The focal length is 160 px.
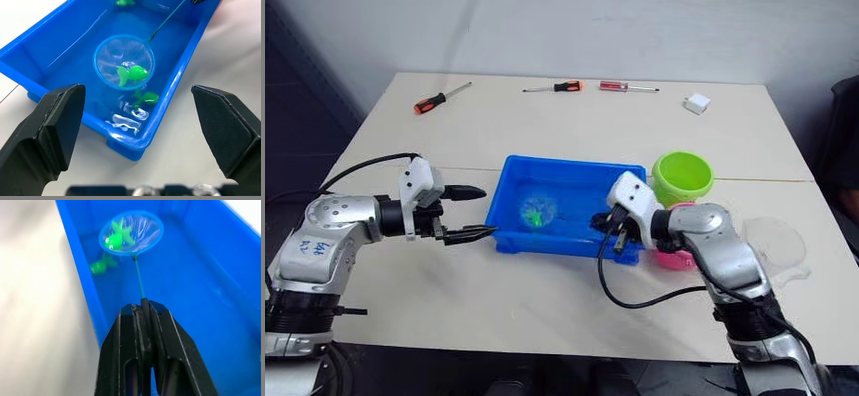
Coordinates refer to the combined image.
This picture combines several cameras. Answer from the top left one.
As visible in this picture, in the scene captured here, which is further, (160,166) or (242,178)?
(160,166)

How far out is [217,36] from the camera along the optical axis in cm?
29.5

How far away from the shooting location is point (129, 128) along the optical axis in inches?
7.64

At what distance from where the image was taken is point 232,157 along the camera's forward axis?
0.065 metres

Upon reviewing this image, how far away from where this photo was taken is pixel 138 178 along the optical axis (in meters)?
0.178

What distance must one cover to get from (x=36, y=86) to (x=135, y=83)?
104 millimetres

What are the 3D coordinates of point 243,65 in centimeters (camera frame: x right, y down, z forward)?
(19.0, -5.6, 26.5)

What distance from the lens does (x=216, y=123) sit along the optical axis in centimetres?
7.4

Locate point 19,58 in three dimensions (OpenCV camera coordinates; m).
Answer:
(-0.124, -0.045, 0.179)

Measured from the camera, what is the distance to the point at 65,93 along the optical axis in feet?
0.236

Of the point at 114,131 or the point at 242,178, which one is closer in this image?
the point at 242,178

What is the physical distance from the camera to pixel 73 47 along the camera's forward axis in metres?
0.240

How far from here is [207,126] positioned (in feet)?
0.271

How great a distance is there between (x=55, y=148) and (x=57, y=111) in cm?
1.5

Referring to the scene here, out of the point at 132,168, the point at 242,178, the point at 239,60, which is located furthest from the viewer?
the point at 239,60

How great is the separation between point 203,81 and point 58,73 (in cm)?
21.2

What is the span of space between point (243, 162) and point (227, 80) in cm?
22.1
